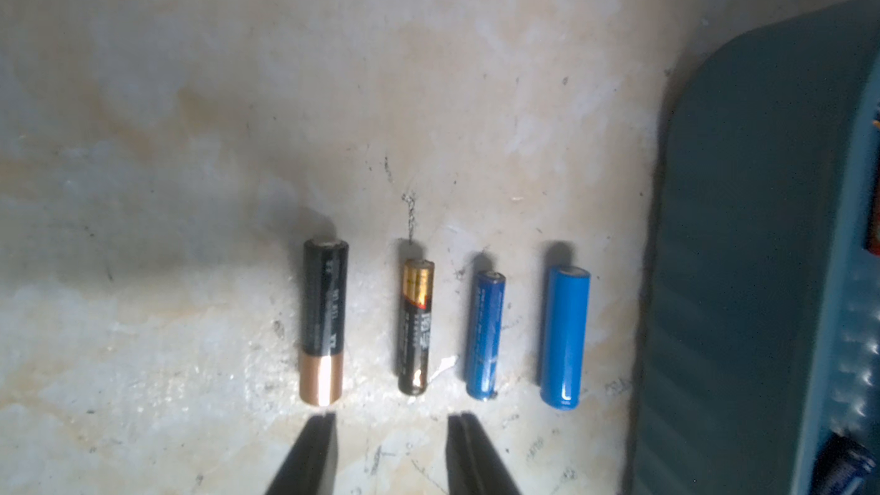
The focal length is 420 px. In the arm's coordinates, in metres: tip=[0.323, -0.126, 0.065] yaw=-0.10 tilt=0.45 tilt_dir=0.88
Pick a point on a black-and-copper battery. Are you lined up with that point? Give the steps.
Black-and-copper battery: pixel (324, 313)
Going straight down, the gripper lands at: (367, 337)
Error right in the picture ≈ -0.014 m
Error up in the picture ≈ 0.014 m
Picture right, in the arm's axes = (cos(yaw), sin(yaw)) = (cos(-0.10), sin(-0.10)) = (0.995, -0.100)
Picture up, in the arm's axes = (-sin(yaw), cos(yaw)) = (0.100, 0.995)
Move = error right * picture right + error up * picture up = -0.014 * (0.995, -0.100) + 0.014 * (0.100, 0.995) = (-0.013, 0.015) m
Goal = tip + move = (0.323, -0.126) + (-0.013, 0.015) = (0.310, -0.111) m
Length of the move = sqrt((-0.013)^2 + 0.015^2) = 0.01985 m
Lined up (within 0.02 m)? 0.01985 < 0.02, so yes
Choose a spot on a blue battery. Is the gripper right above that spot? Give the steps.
Blue battery: pixel (565, 333)
Going straight down, the gripper lands at: (367, 337)
Error right in the picture ≈ 0.071 m
Error up in the picture ≈ -0.002 m
Picture right, in the arm's axes = (cos(yaw), sin(yaw)) = (cos(-0.10), sin(-0.10)) = (0.995, -0.100)
Picture up, in the arm's axes = (-sin(yaw), cos(yaw)) = (0.100, 0.995)
Move = error right * picture right + error up * picture up = 0.071 * (0.995, -0.100) + (-0.002) * (0.100, 0.995) = (0.070, -0.009) m
Goal = tip + move = (0.323, -0.126) + (0.070, -0.009) = (0.393, -0.135) m
Length of the move = sqrt(0.070^2 + (-0.009)^2) = 0.071 m
Lined up (within 0.02 m)? 0.071 >= 0.02, so no
